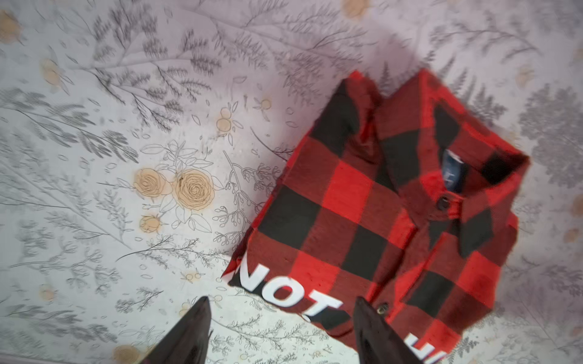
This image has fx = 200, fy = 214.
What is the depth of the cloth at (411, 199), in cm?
18.9
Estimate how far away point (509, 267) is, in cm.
26.2
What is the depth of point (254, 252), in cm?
16.4
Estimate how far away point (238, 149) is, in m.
0.194
